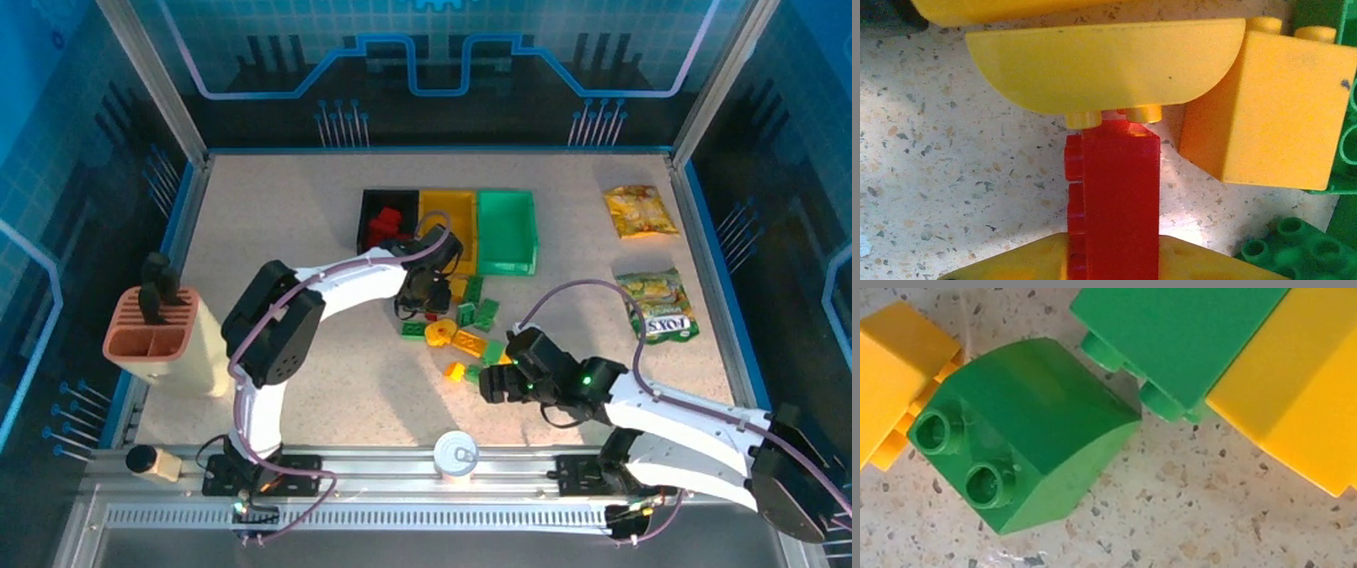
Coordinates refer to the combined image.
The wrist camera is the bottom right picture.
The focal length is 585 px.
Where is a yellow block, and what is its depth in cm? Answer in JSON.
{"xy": [1325, 386], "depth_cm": 9.8}
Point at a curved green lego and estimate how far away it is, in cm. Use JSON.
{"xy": [1020, 425], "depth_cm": 11.7}
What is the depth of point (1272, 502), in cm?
12.9
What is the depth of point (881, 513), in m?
0.159
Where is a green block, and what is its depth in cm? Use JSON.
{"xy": [1196, 290], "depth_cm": 10.2}
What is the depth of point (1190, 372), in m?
0.102
